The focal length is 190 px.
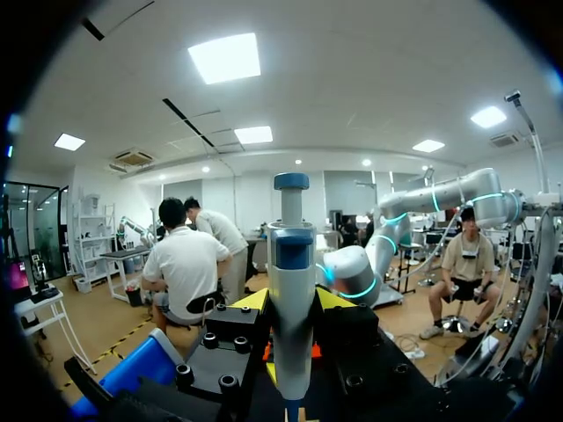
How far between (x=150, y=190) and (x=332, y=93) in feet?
19.150

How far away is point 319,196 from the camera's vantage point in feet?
17.892

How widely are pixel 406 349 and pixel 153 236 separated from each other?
366.3cm

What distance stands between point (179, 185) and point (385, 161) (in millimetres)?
6223

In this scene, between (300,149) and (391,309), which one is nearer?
(391,309)

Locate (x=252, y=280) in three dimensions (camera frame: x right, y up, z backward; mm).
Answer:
(-736, -1165, -3419)

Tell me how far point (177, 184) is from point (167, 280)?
5354 millimetres

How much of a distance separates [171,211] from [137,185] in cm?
491.0

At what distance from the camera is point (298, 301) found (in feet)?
0.274

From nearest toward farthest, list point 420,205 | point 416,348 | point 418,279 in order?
1. point 420,205
2. point 416,348
3. point 418,279

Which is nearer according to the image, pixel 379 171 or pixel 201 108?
pixel 201 108

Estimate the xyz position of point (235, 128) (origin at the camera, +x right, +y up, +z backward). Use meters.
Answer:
(-0.885, 1.463, -2.666)

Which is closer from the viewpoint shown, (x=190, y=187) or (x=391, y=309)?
(x=391, y=309)

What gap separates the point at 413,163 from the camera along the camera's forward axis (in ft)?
14.214

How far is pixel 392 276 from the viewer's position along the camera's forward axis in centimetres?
295.9

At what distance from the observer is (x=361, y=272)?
1.281 feet

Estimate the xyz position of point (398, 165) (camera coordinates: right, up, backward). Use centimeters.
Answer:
(315.4, 158.0, -467.1)

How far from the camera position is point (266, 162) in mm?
4367

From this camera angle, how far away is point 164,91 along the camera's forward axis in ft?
4.326

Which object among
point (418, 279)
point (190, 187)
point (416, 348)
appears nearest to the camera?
point (416, 348)

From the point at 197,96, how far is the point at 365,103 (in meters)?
2.119

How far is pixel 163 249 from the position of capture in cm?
99.1

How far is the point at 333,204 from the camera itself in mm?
5505
